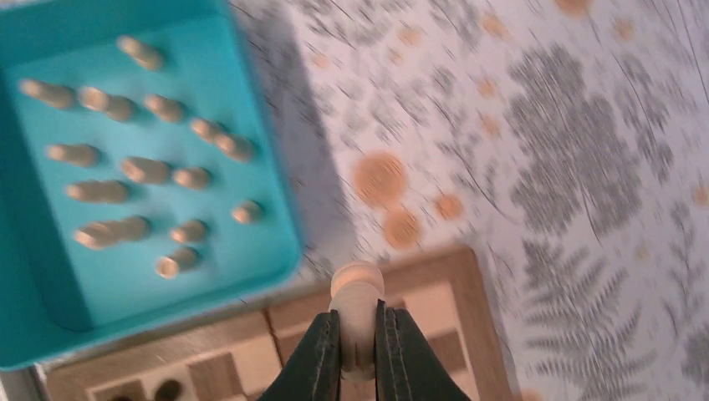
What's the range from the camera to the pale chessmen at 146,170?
Looks like 218 millimeters.
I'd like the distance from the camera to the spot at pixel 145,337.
I'd say 238 millimeters.
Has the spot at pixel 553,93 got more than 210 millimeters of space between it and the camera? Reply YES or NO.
YES
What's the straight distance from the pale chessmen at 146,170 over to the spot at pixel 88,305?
The distance is about 110 millimeters.
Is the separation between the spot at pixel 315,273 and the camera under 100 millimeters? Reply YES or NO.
NO
